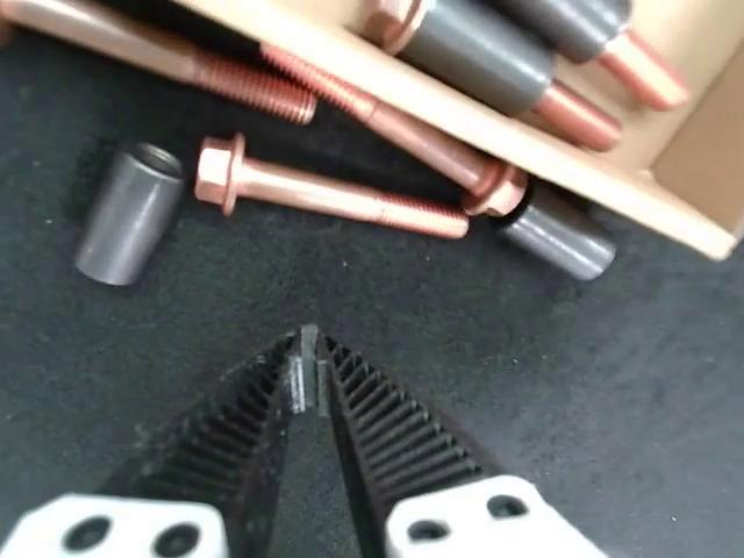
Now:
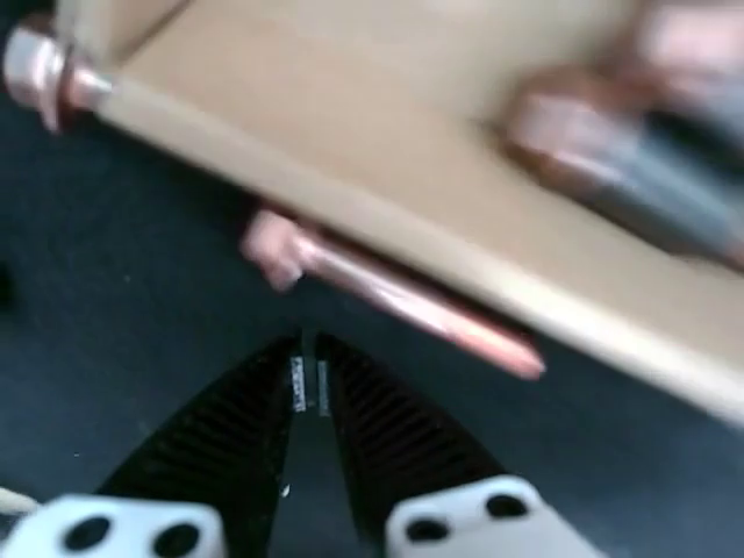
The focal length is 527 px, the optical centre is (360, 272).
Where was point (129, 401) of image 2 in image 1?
[58, 378]
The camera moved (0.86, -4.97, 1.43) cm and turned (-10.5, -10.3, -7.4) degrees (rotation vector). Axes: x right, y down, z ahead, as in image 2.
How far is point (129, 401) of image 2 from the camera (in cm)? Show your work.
Same point in image 1: (58, 378)
Lens distortion: small
With the camera's turn undone = (58, 378) rotated by (10.5, 10.3, 7.4) degrees = (172, 245)
Shift in y = 245 - 401 = -156 px
Pixels from centre = 245 - 272 = -27 px
Depth = (focal length * move down - pixels from centre * move ahead) / shift = (527 * (-4.97) - (-27) * 1.43) / (-156) = (-2619.19 - (-38.61)) / (-156) = -2580.58 / (-156) = 16.5 cm
